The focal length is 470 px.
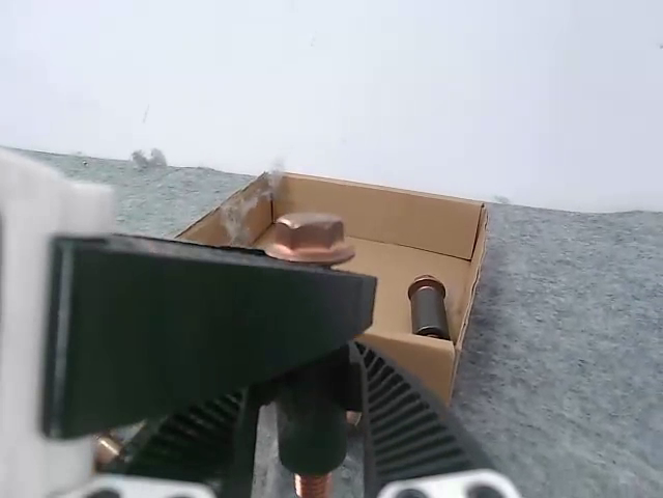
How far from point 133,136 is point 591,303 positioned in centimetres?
47.8

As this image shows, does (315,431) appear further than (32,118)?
No

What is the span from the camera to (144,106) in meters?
0.506

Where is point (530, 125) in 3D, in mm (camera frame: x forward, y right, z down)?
(412, 178, -105)

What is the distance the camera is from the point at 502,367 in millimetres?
250

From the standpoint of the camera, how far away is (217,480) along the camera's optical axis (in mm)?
80

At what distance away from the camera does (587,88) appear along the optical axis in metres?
0.388

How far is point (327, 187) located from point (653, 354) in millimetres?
229

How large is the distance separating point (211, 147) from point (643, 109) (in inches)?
15.94

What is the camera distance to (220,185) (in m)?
0.491

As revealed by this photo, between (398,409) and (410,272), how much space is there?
0.774ft

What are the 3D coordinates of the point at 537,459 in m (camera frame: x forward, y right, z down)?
(0.199, 0.089, 0.090)

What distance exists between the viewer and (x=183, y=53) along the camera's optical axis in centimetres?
46.3

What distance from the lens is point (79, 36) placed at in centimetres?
48.3

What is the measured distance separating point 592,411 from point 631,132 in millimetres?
278

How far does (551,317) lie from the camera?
0.937ft

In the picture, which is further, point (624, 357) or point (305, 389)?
point (624, 357)

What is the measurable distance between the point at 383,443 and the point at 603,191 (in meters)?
0.416

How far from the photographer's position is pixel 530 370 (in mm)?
247

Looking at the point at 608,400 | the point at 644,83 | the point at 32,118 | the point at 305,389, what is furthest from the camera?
the point at 32,118

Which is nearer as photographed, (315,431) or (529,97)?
(315,431)

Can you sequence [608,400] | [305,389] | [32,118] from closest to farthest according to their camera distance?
[305,389], [608,400], [32,118]

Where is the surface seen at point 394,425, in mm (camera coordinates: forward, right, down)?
(95, 14, 36)
